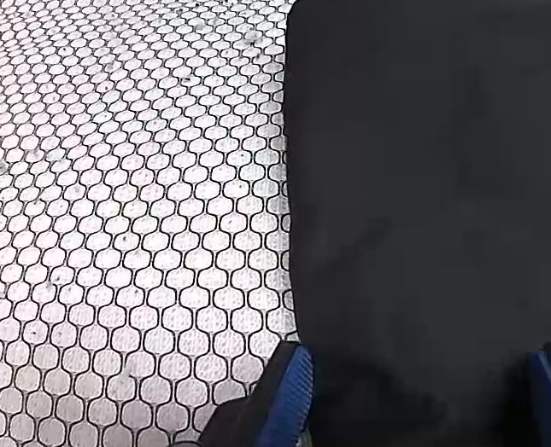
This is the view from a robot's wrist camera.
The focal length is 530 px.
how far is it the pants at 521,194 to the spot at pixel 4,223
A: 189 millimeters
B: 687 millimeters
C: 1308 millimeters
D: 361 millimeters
A: 189 millimeters
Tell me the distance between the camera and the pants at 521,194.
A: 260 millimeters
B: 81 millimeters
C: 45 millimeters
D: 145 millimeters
D: 145 millimeters
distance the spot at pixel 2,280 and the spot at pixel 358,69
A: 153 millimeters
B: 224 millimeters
A: 153 millimeters
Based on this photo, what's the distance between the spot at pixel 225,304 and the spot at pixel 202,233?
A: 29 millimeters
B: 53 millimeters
A: 29 millimeters
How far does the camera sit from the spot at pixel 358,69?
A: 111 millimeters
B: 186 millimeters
B: 186 millimeters
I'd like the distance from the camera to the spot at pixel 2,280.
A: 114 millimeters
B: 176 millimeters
B: 176 millimeters
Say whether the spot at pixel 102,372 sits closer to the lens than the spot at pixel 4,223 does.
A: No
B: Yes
B: Yes
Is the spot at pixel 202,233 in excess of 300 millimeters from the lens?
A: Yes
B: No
B: No
